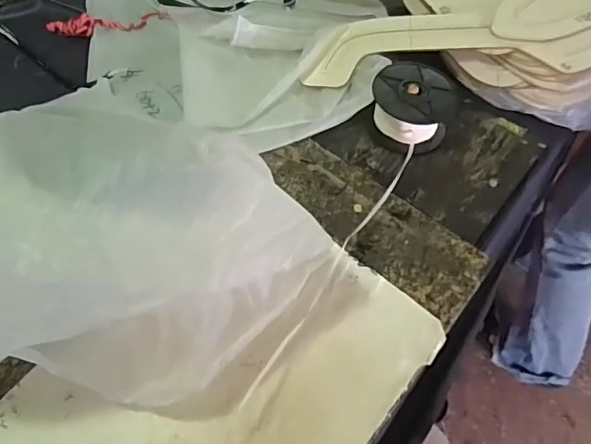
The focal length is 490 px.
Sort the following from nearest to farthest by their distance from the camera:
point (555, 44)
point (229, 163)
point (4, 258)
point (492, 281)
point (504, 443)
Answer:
point (4, 258) < point (229, 163) < point (555, 44) < point (492, 281) < point (504, 443)

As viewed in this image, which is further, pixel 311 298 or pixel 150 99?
pixel 150 99

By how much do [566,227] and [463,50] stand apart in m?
0.425

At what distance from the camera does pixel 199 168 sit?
1.288 ft

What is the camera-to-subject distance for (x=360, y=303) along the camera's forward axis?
49.2 cm

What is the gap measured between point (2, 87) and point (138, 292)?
457mm

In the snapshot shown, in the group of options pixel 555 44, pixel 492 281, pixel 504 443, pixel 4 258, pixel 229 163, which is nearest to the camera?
pixel 4 258

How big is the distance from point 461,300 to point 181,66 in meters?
0.443

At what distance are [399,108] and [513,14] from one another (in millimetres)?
225

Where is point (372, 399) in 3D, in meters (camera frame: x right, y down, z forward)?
(0.064, 0.148, 0.451)

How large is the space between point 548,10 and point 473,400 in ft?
2.868

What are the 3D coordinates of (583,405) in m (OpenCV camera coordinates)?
(0.628, 0.394, 1.205)

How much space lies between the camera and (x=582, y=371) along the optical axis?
4.027ft

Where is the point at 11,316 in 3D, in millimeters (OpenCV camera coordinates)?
(-195, 63, 333)

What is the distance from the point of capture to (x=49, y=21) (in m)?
0.673

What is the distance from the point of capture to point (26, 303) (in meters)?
0.336

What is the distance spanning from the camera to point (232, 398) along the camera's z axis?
1.442ft

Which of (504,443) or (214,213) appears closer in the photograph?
(214,213)

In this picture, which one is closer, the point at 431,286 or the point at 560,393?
the point at 431,286

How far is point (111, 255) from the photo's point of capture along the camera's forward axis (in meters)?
0.354

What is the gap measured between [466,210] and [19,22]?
2.230 ft

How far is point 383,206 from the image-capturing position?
546 mm

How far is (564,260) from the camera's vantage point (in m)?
0.944
